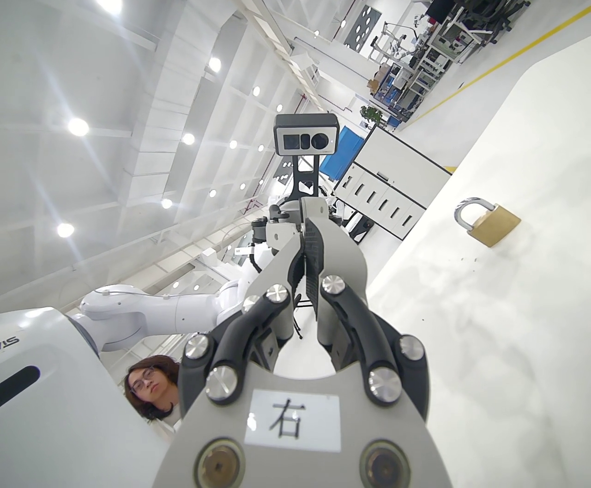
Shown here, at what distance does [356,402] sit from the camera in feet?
0.205

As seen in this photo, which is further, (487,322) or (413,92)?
(413,92)

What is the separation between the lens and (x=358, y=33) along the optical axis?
5537mm

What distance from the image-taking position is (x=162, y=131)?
3539mm

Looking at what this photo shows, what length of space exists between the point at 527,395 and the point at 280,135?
309mm

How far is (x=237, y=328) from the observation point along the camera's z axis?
0.080 metres

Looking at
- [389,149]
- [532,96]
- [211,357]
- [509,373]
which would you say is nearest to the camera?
[211,357]

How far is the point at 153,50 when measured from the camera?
289.6 centimetres

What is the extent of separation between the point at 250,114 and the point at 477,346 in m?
6.230

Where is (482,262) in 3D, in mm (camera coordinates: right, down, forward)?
(226, 39, 267)

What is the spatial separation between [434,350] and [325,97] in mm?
7497

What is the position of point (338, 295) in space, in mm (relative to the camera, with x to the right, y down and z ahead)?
(16, 26, 91)

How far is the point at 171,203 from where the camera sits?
4.829 meters

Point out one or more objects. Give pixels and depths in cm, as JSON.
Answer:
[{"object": "padlock", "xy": [490, 222], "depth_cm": 25.2}]

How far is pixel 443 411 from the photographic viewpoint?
8.10 inches

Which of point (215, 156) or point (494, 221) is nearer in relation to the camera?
point (494, 221)

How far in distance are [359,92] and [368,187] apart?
5.222 m

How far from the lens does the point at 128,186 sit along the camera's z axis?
3637 mm
